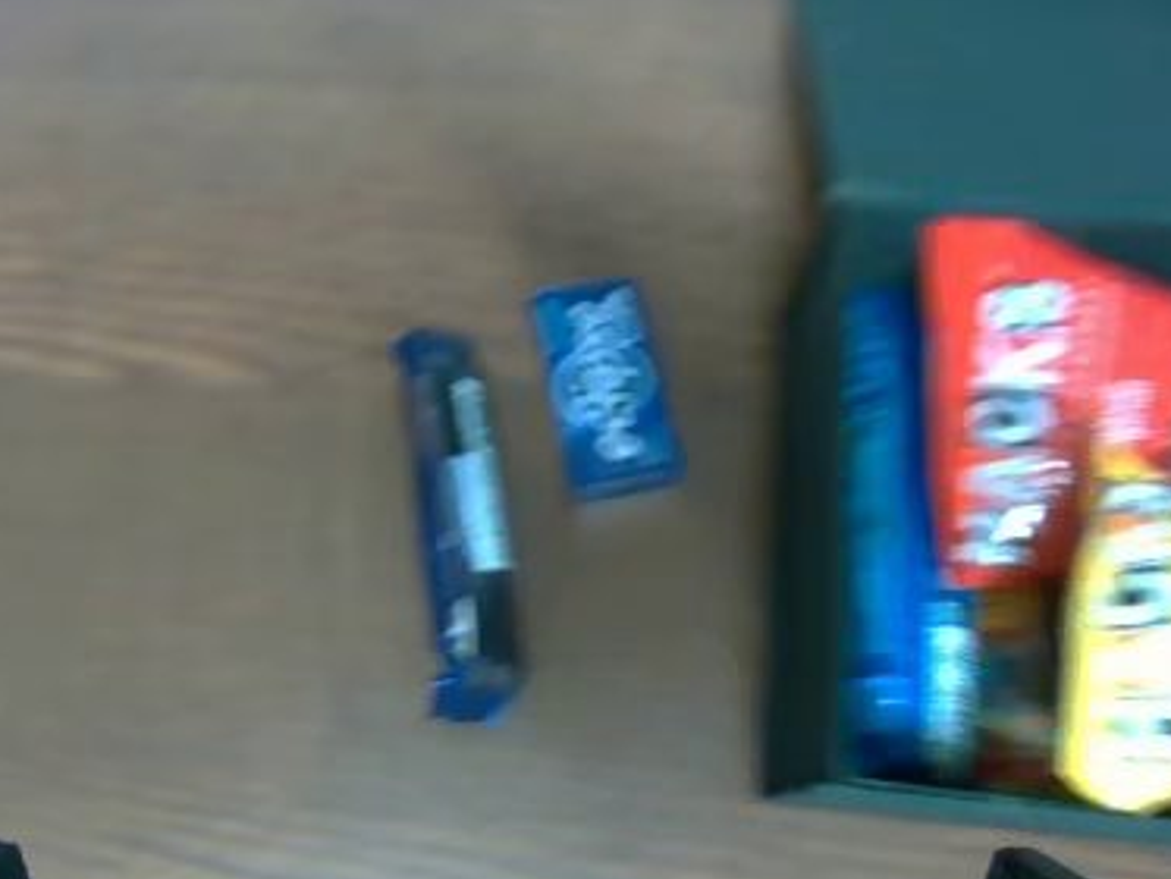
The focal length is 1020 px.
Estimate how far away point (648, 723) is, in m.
0.347
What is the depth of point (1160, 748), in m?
0.251
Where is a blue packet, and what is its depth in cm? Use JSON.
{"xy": [607, 397], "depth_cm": 35.7}
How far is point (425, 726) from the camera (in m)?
0.350
